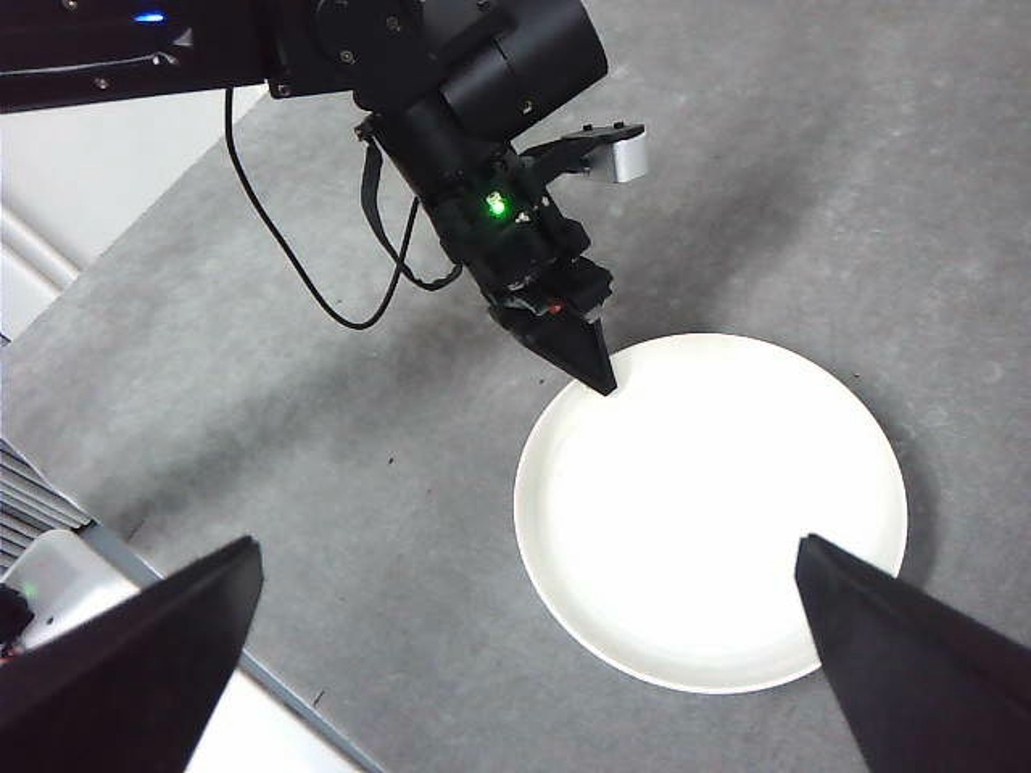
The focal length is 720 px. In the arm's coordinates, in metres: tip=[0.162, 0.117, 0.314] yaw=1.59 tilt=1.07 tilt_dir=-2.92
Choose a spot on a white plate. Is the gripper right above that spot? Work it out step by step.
White plate: pixel (709, 508)
Where the gripper would land: below the picture
Error right in the picture ≈ 0.012 m
Error up in the picture ≈ 0.152 m
Picture right, in the arm's axes = (cos(yaw), sin(yaw)) = (cos(1.59), sin(1.59)) = (-0.019, 1.000)
Picture up, in the arm's axes = (-sin(yaw), cos(yaw)) = (-1.000, -0.019)
Move = error right · picture right + error up · picture up = 0.012 · (-0.019, 1.000) + 0.152 · (-1.000, -0.019) = (-0.152, 0.009) m
Goal = tip + move = (0.162, 0.117) + (-0.152, 0.009) = (0.010, 0.126) m
Length of the move = √((-0.152)² + 0.009²) = 0.152 m
Lined up (within 0.02 m)? 0.152 ≥ 0.02, so no
